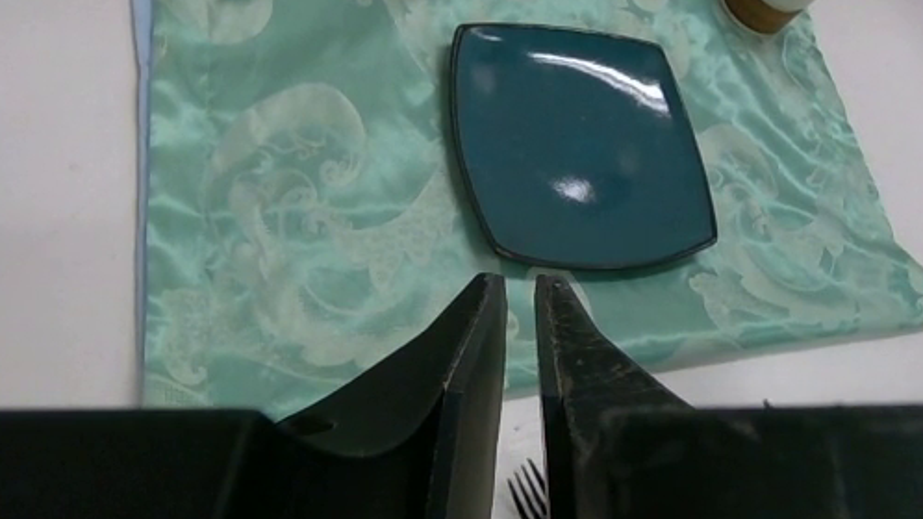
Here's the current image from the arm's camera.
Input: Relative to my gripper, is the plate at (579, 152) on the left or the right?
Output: right
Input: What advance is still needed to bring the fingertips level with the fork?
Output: approx. 4.8cm
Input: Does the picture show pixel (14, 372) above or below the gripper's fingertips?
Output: below
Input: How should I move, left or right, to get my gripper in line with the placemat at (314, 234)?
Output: left
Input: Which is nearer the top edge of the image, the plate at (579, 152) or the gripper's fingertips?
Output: the plate at (579, 152)
